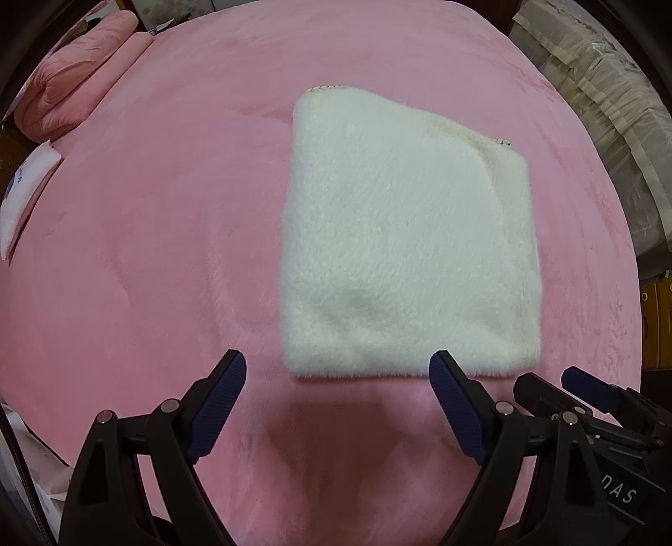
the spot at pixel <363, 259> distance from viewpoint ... 23 centimetres
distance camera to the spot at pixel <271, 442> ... 22 centimetres
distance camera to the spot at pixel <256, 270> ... 25 centimetres
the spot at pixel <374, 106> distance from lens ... 28 centimetres
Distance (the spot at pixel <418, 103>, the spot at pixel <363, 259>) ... 29 centimetres
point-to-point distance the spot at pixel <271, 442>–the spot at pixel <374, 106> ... 41 centimetres
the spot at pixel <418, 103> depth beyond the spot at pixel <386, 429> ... 9 centimetres
